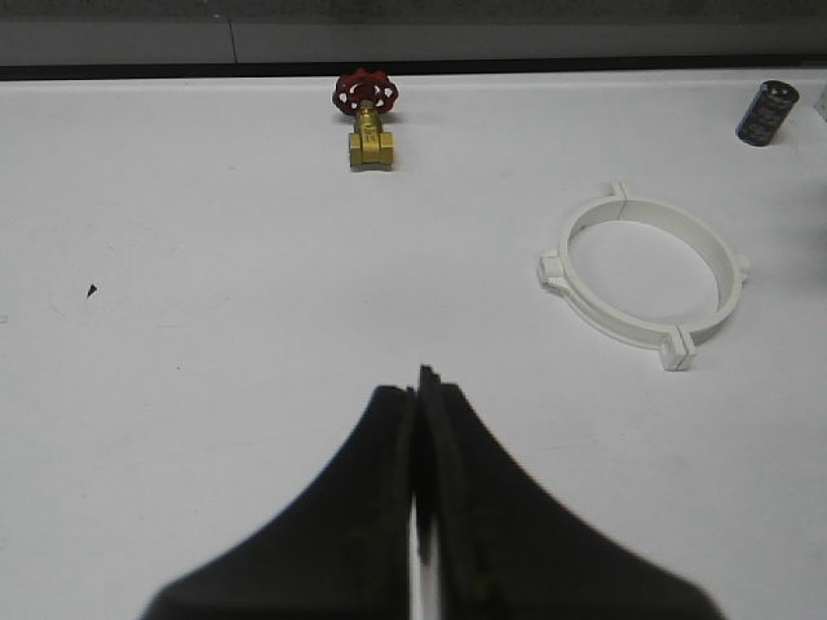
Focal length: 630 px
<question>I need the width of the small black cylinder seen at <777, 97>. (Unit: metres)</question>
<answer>About 0.029 metres</answer>
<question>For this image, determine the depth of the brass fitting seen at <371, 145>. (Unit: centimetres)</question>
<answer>About 48.1 centimetres</answer>
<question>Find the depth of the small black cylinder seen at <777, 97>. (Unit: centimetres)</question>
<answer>About 50.9 centimetres</answer>
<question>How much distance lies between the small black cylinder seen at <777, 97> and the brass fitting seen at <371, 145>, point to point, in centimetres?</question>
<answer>About 32.5 centimetres</answer>
